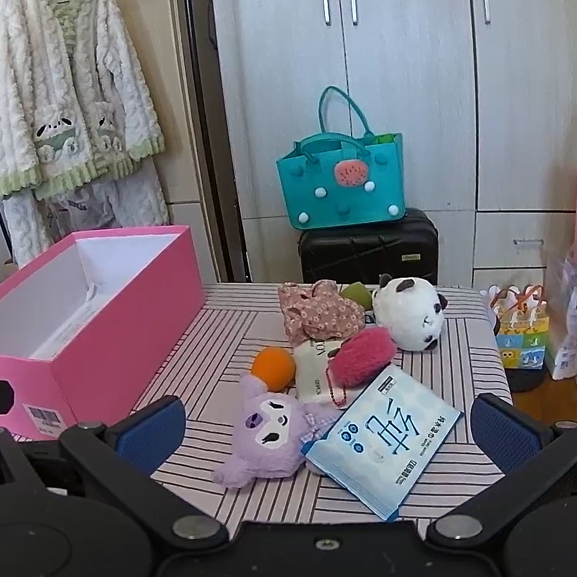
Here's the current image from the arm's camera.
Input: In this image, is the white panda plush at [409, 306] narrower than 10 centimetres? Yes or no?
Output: Yes
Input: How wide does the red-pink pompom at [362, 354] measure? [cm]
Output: I'd put it at 3.9 centimetres.
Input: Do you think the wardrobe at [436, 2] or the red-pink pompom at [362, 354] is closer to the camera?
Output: Looks like the red-pink pompom.
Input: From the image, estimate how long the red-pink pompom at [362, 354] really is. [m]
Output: 0.064 metres, roughly.
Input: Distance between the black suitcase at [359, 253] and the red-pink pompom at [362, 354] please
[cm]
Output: Roughly 73.9 centimetres.
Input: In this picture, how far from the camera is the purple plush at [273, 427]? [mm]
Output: The depth is 331 millimetres.
